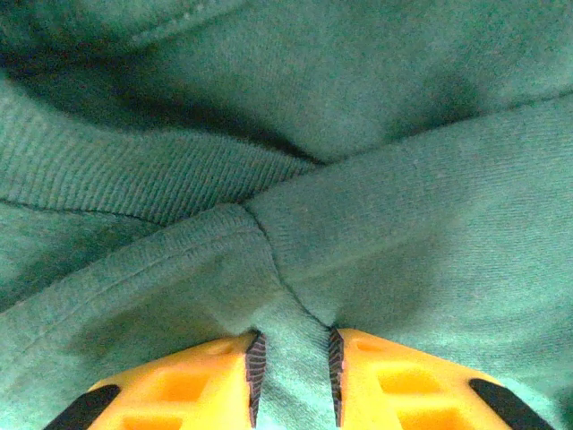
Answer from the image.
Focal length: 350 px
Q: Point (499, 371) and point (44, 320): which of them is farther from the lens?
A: point (499, 371)
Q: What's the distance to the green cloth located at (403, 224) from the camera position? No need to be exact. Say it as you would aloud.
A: three inches
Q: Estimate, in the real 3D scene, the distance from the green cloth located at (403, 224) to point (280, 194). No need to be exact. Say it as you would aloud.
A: one inch
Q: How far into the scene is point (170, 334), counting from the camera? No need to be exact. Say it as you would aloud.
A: three inches
